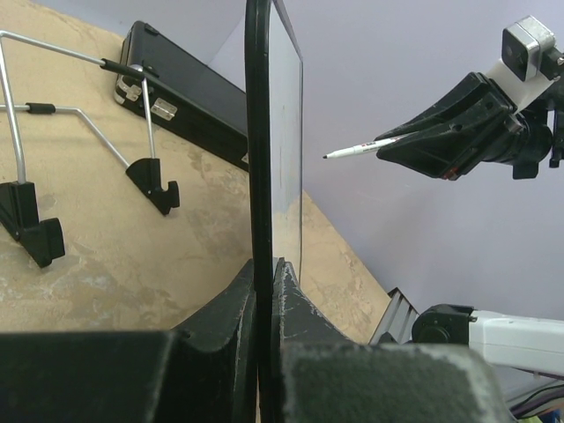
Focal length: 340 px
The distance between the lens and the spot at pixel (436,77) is 25.7 inches.
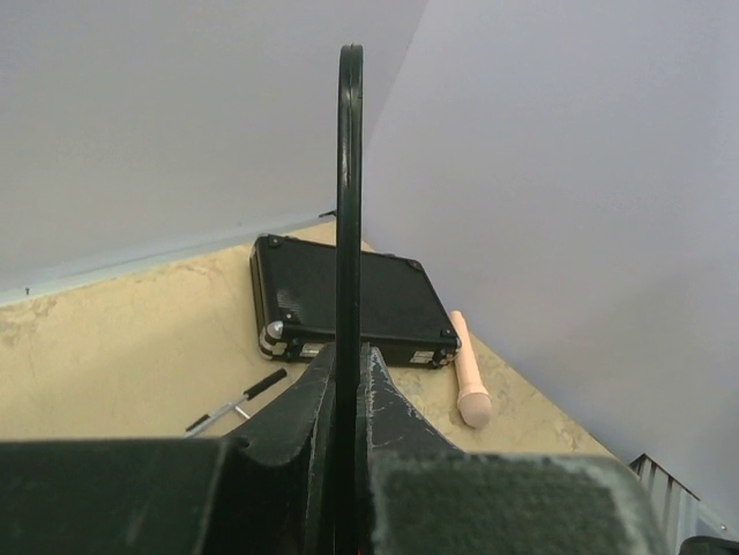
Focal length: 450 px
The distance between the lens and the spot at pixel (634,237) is 26.2 inches.
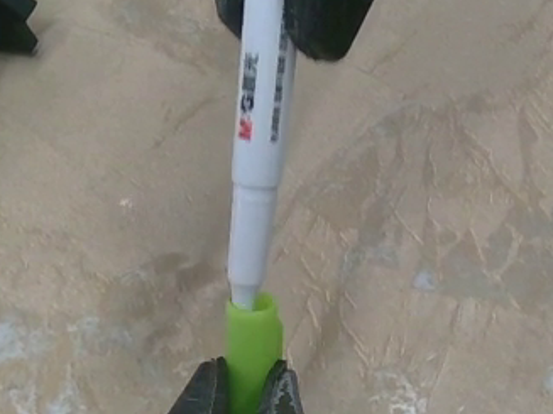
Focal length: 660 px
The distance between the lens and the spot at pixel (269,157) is 4.9 inches.
